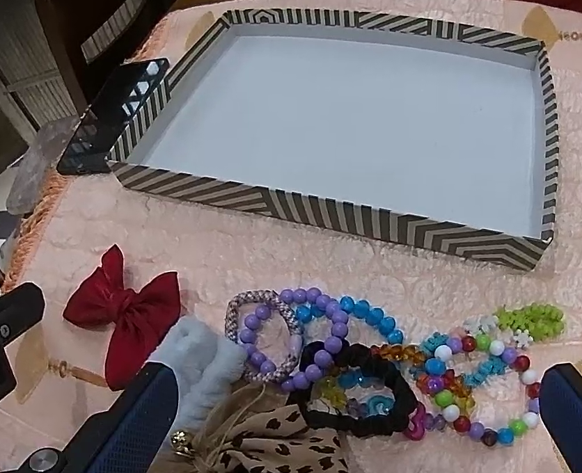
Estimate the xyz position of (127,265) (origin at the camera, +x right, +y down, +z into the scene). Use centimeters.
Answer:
(-12.3, 2.1, 30.3)

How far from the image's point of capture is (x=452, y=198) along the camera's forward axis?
279 mm

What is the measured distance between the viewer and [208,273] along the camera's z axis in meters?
0.286

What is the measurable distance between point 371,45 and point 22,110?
3.966 ft

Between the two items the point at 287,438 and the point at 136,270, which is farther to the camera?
the point at 136,270

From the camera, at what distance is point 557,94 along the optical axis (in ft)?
1.046

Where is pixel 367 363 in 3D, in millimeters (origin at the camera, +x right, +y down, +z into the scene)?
(39, 67, 217)

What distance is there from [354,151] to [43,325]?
276 millimetres

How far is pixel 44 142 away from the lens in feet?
2.863

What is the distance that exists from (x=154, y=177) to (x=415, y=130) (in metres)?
0.202

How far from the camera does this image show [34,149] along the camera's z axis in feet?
2.857

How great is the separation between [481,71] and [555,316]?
0.784 ft

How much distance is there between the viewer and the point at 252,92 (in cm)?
37.8

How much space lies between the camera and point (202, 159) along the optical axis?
13.48 inches

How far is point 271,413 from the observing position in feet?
0.646

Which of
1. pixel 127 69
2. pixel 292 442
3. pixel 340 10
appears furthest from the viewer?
pixel 127 69

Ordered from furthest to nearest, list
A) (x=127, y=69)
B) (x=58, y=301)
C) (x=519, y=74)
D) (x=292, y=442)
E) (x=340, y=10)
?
1. (x=127, y=69)
2. (x=340, y=10)
3. (x=519, y=74)
4. (x=58, y=301)
5. (x=292, y=442)

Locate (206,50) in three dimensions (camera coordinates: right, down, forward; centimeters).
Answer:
(-9.0, -18.7, 40.1)

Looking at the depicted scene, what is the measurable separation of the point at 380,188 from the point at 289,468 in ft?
0.636

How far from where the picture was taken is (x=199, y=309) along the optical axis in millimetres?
274

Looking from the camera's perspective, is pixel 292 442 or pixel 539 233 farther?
pixel 539 233

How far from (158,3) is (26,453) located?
75.8 cm
